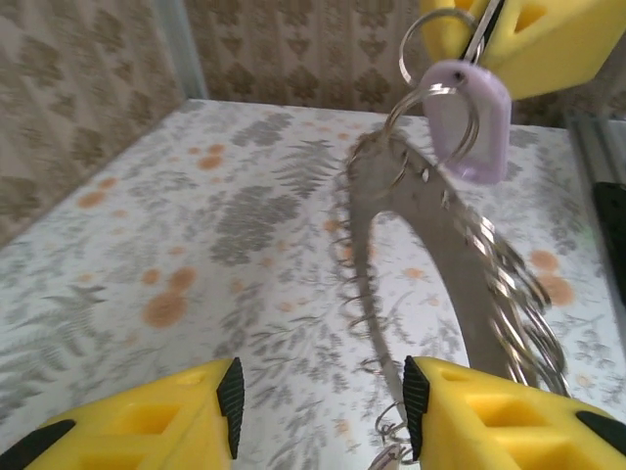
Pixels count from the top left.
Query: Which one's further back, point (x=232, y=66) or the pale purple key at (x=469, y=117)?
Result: point (x=232, y=66)
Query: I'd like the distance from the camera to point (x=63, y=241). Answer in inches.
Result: roughly 19.5 in
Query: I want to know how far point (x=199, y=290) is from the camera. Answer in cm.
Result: roughly 41.9 cm
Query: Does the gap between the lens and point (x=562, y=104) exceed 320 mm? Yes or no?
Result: yes
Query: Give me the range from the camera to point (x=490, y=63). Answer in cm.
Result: roughly 8.3 cm
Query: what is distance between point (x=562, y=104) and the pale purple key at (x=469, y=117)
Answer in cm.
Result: roughly 68.4 cm
